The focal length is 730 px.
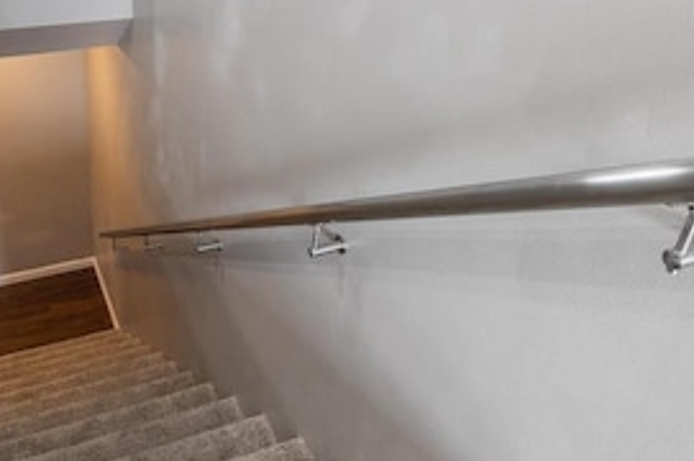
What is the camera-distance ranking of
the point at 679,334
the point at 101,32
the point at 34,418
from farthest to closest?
the point at 101,32 > the point at 34,418 > the point at 679,334

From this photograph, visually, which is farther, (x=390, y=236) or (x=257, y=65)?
(x=257, y=65)

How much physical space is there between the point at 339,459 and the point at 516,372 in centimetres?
79

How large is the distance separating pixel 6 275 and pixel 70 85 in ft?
5.54

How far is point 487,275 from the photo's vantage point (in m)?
1.24

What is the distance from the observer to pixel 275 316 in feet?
7.22

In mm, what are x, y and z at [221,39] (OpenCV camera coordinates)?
(-404, -610, 2221)

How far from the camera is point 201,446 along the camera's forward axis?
7.17 ft

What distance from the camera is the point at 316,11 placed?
5.12ft

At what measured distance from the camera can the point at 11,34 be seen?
10.4ft

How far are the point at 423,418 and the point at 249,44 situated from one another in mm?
1084

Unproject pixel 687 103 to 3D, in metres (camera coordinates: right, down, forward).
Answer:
(0.35, -0.14, 0.84)

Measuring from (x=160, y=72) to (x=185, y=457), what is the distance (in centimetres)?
167

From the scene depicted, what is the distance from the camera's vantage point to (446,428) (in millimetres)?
1429

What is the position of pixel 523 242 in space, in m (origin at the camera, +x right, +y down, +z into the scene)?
(0.25, 0.01, 1.15)

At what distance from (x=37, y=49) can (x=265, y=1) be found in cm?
212

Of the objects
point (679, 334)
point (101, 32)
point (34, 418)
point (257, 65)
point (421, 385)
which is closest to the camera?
point (679, 334)

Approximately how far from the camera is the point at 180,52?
270 cm

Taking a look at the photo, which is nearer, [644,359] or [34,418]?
[644,359]

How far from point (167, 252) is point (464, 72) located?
2.42 meters

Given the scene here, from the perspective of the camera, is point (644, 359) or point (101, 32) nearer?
point (644, 359)

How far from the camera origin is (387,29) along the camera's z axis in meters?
1.32

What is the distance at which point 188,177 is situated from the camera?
115 inches
